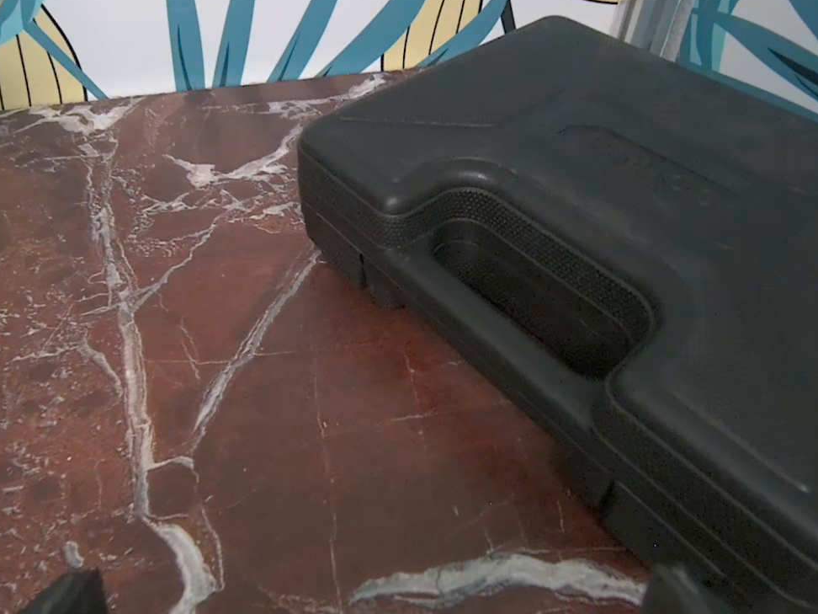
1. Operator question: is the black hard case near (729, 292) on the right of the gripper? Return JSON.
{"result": true}
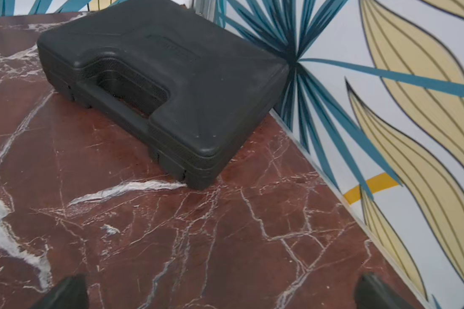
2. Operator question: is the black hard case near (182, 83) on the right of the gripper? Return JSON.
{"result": false}
